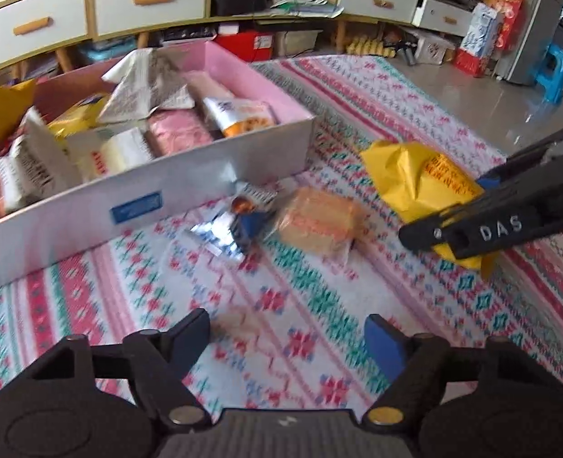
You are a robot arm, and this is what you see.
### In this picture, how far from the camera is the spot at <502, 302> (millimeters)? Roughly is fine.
I'd say 188mm.

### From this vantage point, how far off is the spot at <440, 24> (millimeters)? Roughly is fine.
About 1387mm.

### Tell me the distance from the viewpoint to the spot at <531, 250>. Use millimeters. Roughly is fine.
Looks like 227mm.

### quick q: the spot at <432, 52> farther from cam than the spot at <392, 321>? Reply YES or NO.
YES

